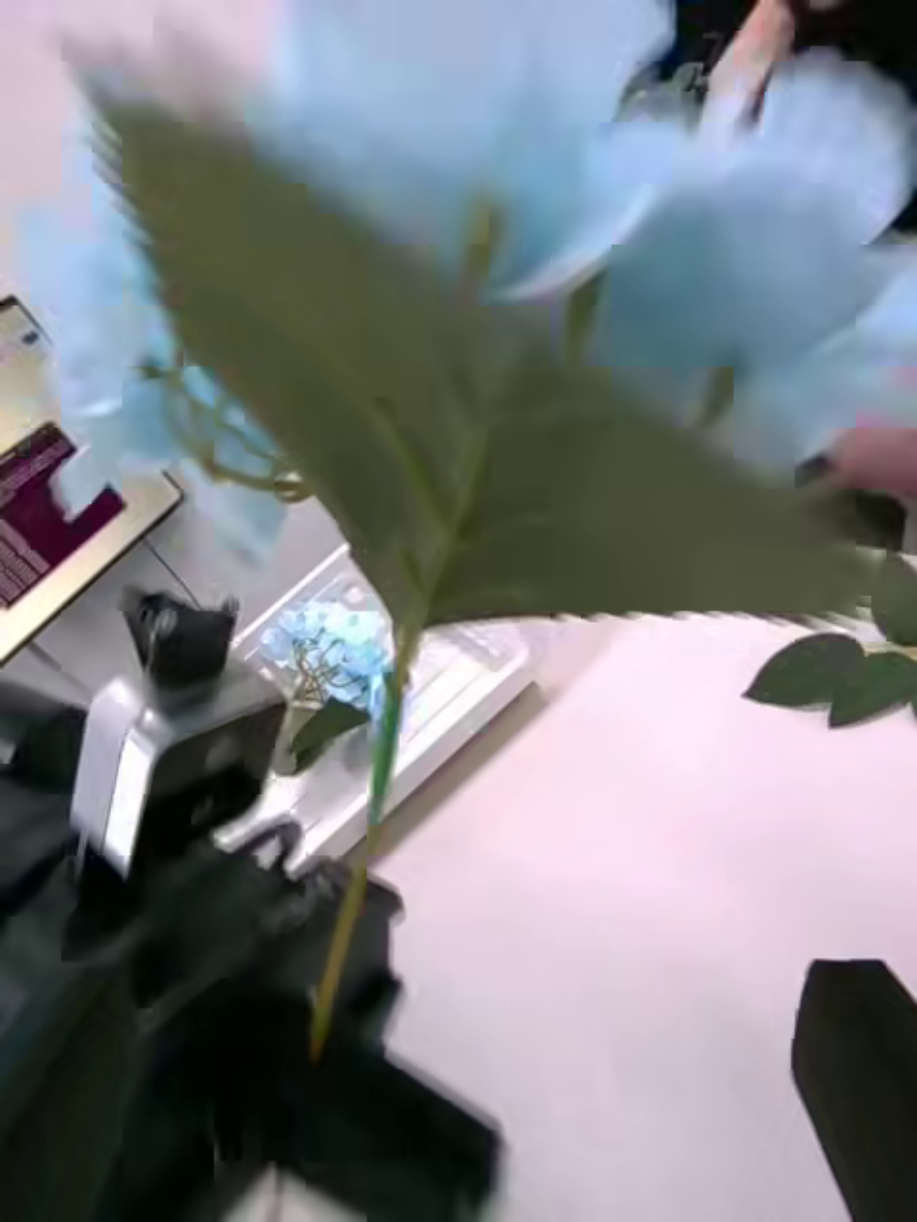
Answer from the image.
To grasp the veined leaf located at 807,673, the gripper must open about 4.3 cm.
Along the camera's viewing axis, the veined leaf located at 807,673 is 46.2 cm out.
